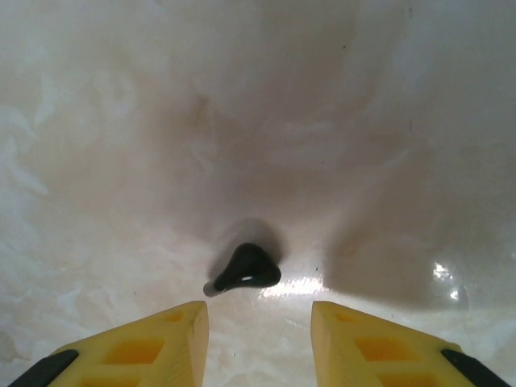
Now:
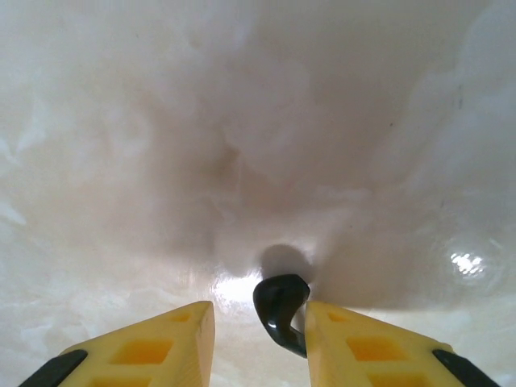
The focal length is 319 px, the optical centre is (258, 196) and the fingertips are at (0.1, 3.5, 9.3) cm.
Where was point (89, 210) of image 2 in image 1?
[95, 176]
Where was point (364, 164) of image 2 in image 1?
[324, 92]
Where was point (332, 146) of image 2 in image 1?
[292, 79]
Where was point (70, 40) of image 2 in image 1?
[61, 17]
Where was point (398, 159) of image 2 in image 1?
[357, 82]
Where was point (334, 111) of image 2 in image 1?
[289, 42]
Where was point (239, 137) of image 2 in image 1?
[207, 84]
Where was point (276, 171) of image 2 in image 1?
[244, 113]
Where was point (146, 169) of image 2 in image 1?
[135, 129]
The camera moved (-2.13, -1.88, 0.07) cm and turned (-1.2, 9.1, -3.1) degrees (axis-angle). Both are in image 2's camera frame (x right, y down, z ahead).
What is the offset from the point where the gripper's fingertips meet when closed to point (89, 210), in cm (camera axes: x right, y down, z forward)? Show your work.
Match in image 1: (95, 176)
Lens distortion: small
Corrected for the turn = (95, 176) rotated by (1.2, -9.1, 3.1) degrees = (26, 156)
Disparity in x = 26 - 89 = -63 px
Pixels from centre = 26 - 258 = -232 px
Depth = (focal length · move right - pixels from centre · move ahead) / disparity = (319 · (-2.13) - (-232) · 0.07) / (-63) = (-679.47 - (-16.24)) / (-63) = -663.23 / (-63) = 10.5 cm
Right of the camera = (x - centre x) · depth / focal length = (89 - 258) · 10.5 / 319 = -5.6 cm
Down from the camera = (y - centre y) · depth / focal length = (210 - 196) · 10.5 / 319 = 0.5 cm
From the fingertips = (right, down, depth) - fingertips = (-5.6, 0.5, 10.5) - (0.1, 3.5, 9.3) = (-5.7, -3.0, 1.2) cm
If I closed now, would that point be between the fingertips? no
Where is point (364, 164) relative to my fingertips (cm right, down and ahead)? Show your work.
Match in image 1: (324, 92)
Lens distortion: small
Corrected for the turn = (324, 92) rotated by (1.2, -9.1, 3.1) degrees = (278, 89)
Disparity in x = 278 - 364 = -86 px
Pixels from centre = 278 - 258 = 20 px
Depth = (focal length · move right - pixels from centre · move ahead) / disparity = (319 · (-2.13) - 20 · 0.07) / (-86) = (-679.47 - 1.4) / (-86) = -680.87 / (-86) = 7.9 cm
Right of the camera = (x - centre x) · depth / focal length = (364 - 258) · 7.9 / 319 = 2.6 cm
Down from the camera = (y - centre y) · depth / focal length = (164 - 196) · 7.9 / 319 = -0.8 cm
From the fingertips = (right, down, depth) - fingertips = (2.6, -0.8, 7.9) - (0.1, 3.5, 9.3) = (2.5, -4.3, -1.4) cm
If I closed now, would that point be between the fingertips? no
